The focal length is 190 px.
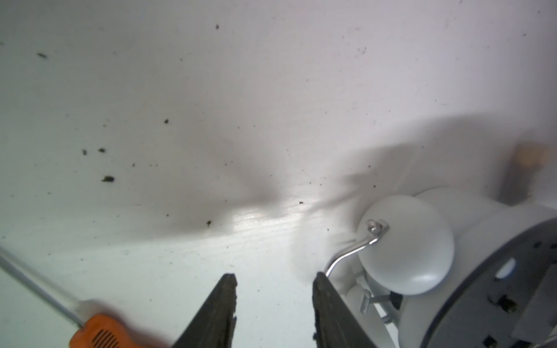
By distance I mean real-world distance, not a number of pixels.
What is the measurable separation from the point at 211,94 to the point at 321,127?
5.7cm

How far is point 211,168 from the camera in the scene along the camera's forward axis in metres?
0.101

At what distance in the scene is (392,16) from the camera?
9.4cm

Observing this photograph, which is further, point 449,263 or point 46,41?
point 449,263

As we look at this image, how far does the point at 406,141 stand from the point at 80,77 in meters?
0.164

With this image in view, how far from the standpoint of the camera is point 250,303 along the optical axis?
5.38 inches

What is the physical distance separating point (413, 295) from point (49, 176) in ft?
0.610

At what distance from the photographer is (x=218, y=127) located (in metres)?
0.095

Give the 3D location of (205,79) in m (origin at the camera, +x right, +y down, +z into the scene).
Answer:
(-0.031, -0.039, 0.087)

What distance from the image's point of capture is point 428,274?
0.313ft

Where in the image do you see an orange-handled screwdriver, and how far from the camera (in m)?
[99, 331], 0.106 m

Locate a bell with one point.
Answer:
(406, 244)

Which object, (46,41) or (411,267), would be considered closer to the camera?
(46,41)

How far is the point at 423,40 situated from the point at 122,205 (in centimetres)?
17.2

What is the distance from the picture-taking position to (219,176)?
0.103 metres

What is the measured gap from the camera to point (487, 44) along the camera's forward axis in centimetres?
10.9

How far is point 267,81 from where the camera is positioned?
9.2 cm

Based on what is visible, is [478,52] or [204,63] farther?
[478,52]

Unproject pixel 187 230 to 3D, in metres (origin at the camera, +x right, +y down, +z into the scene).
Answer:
(-0.049, 0.031, 0.109)
